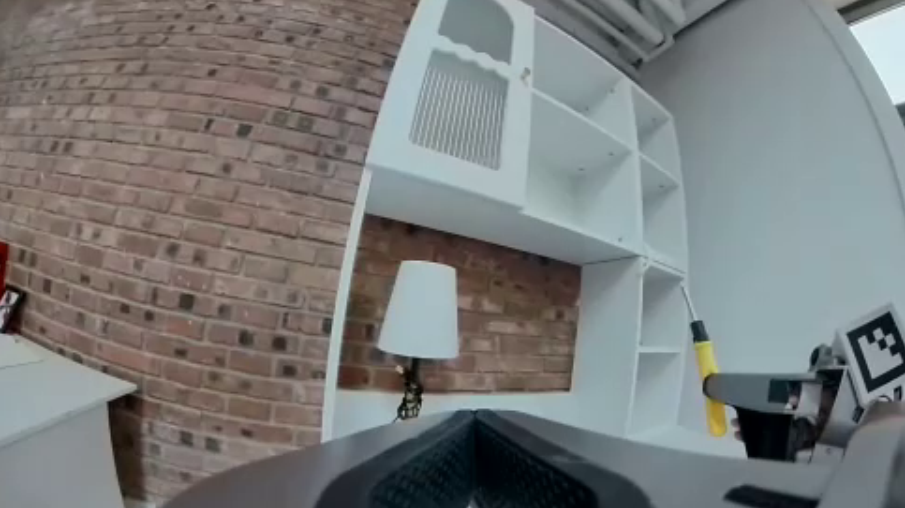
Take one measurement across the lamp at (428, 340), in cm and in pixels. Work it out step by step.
Real size ≈ 14.5 cm
Endpoints: (379, 340), (458, 340)
Size in pixels = 458 - 379 = 79 px
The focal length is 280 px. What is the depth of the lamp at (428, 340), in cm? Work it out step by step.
Distance = focal length · real size / size in pixels = 280 · 14.5 / 79 = 51.4 cm
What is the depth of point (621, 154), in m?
0.768
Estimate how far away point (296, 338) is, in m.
0.628
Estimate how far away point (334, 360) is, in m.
0.390
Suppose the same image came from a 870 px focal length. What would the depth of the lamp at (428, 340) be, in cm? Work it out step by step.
Distance = focal length · real size / size in pixels = 870 · 14.5 / 79 = 159.7 cm
